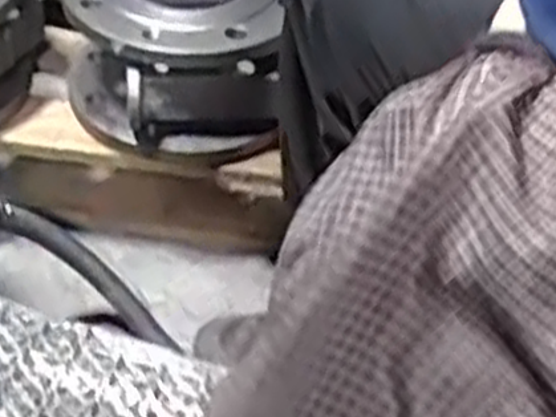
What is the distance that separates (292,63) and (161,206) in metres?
0.427

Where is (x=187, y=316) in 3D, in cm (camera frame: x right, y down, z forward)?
(-8.2, 9.8, 94.7)

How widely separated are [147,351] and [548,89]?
466mm

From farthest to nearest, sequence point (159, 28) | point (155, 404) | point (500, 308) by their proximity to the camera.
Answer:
1. point (159, 28)
2. point (155, 404)
3. point (500, 308)

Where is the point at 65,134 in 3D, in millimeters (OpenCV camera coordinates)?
(-190, -66, 926)

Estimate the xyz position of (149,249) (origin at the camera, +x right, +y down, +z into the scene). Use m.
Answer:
(-0.124, 0.039, 1.000)

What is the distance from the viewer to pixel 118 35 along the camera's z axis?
81.2 cm

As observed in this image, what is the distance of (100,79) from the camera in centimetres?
93.6

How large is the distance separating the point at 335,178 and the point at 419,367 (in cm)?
6.0

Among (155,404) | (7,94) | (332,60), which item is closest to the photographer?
(332,60)

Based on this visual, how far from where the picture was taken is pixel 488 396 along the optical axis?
0.748ft

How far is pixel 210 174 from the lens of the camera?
90.1 centimetres

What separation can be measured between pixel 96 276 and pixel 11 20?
0.226m

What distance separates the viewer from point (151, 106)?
85.3 centimetres

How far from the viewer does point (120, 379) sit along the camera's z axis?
635 mm

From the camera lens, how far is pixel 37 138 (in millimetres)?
916

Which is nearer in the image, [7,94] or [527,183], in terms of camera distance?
[527,183]

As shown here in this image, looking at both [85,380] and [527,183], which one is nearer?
[527,183]

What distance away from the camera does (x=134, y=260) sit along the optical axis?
98.3 cm

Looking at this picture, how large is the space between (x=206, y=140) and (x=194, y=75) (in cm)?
6.2

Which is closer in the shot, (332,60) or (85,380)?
(332,60)

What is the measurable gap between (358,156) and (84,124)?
66.2cm

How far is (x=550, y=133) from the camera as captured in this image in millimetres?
215
